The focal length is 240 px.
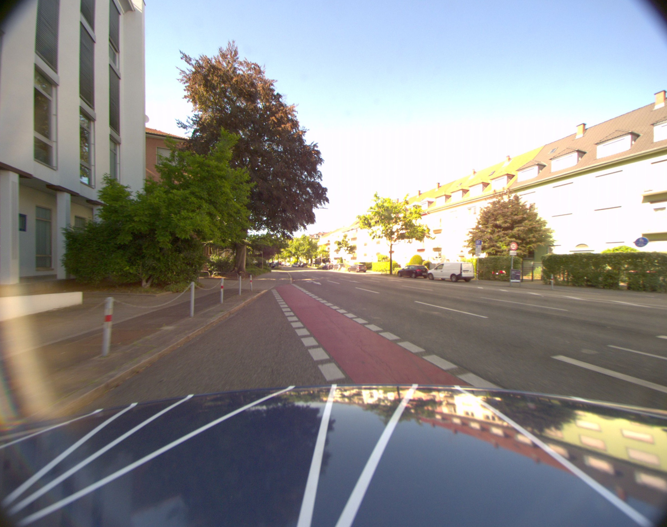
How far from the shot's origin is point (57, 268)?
9564 mm

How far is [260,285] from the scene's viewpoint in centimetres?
1707

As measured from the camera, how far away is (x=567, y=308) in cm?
862

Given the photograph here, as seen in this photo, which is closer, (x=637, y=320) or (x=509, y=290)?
(x=637, y=320)

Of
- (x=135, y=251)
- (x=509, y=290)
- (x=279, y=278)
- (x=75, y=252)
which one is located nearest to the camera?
(x=75, y=252)

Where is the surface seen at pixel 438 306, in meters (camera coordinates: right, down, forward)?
(3.90, 1.61, 8.82)

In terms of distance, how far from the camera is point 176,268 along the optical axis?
35.7 ft

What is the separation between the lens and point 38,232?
10400mm

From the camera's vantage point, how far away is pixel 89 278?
29.1 ft

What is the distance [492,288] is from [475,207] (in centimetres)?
2429

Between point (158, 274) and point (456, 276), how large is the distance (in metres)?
21.1

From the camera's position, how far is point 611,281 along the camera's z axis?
15347 millimetres

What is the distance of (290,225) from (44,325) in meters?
14.7

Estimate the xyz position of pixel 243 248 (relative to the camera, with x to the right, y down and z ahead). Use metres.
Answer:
(-7.84, -1.29, 20.91)

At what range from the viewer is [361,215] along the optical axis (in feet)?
106

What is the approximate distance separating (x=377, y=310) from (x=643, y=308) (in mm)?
9800

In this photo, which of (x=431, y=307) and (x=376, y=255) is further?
(x=376, y=255)

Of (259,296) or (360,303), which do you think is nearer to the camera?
(360,303)

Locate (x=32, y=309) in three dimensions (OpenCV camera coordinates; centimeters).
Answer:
(-736, 112, 590)

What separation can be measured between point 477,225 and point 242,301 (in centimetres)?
2616

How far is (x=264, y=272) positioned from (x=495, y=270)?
81.5 feet

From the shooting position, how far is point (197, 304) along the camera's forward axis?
8866mm

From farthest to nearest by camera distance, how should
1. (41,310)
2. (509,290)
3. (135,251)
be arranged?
1. (509,290)
2. (135,251)
3. (41,310)
